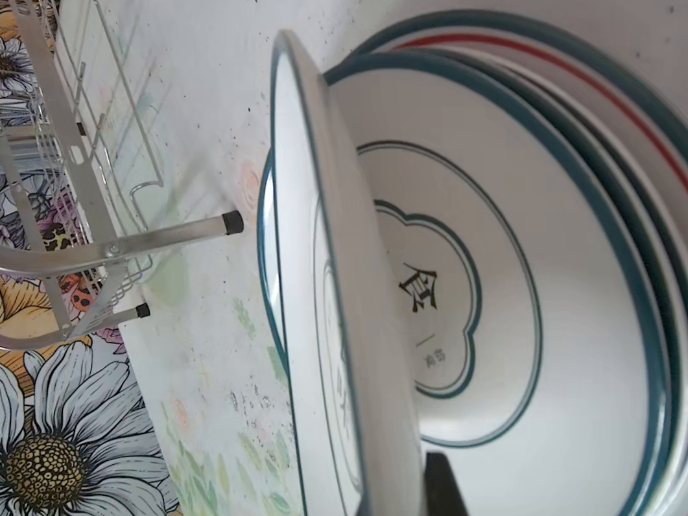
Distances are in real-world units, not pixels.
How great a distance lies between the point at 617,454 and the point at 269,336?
10.62 inches

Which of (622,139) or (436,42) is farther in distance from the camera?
(436,42)

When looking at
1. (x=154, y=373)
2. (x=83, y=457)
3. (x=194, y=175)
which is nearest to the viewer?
(x=194, y=175)

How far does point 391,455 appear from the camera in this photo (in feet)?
0.246

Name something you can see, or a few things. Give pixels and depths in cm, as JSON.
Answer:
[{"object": "plate beneath", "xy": [508, 288], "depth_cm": 13.6}]

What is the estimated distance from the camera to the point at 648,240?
0.294ft

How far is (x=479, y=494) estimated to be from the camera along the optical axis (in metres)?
0.165

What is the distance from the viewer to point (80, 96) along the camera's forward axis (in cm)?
57.3

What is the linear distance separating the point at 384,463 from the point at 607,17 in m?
0.130

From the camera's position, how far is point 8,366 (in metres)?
0.726

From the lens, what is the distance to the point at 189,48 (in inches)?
12.84

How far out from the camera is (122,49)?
42.8cm

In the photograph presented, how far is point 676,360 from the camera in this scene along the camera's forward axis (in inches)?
3.65

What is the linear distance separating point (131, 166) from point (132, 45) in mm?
129

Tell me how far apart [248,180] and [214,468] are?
1.215 feet

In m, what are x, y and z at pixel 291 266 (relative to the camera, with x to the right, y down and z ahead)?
(-0.023, 0.003, 0.218)

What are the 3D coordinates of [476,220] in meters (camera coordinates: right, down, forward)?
(0.044, -0.011, 0.138)

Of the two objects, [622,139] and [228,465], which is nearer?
[622,139]
